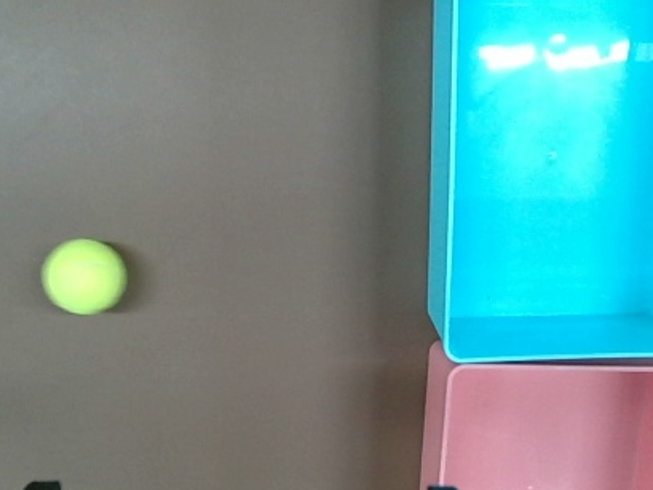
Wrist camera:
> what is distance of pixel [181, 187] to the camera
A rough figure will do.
Measured from the camera, pixel [181, 187] is 56 centimeters away.
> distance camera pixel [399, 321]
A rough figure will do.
The estimated depth of pixel [399, 321] from the camera is 59 centimeters.
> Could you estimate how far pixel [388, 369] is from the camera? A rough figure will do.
Pixel [388, 369] lies at roughly 60 centimeters from the camera.
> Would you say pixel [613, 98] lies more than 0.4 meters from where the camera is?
Yes.
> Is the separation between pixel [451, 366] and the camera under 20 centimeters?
No.
